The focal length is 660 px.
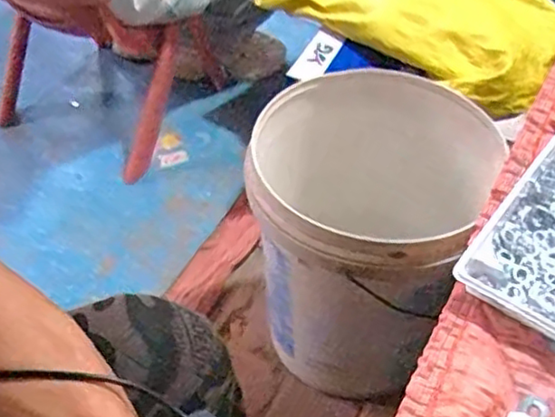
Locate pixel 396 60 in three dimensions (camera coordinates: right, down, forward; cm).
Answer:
(17.0, -20.9, 93.3)

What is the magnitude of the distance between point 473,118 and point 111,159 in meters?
0.700

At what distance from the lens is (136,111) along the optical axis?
4.189 ft

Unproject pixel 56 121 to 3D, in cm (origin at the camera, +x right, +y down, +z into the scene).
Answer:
(-40.6, -15.8, 129.0)

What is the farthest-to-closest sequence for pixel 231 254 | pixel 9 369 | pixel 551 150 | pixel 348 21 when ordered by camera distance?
pixel 231 254 → pixel 348 21 → pixel 551 150 → pixel 9 369

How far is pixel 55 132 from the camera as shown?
1276mm

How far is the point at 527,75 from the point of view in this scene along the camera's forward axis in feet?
2.837

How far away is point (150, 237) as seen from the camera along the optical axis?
1151 millimetres

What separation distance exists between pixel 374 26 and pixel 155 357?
709mm

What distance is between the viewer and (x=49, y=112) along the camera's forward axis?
130.0 cm

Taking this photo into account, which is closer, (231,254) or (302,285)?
(302,285)

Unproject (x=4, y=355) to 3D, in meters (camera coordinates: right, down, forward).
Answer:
(-0.140, 0.077, 0.353)

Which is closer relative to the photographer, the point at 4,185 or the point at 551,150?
the point at 551,150

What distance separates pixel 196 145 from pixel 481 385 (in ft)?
2.888

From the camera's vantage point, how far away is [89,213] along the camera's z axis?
116.8cm

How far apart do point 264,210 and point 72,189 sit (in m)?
0.586

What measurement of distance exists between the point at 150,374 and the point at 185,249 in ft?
2.470

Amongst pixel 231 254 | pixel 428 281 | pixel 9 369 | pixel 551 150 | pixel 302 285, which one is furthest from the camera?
pixel 231 254

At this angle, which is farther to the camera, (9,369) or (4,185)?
(4,185)

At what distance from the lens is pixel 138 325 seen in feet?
1.354

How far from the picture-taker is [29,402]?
0.342 m

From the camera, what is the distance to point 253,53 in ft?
4.072

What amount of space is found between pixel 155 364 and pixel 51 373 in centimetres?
6.4
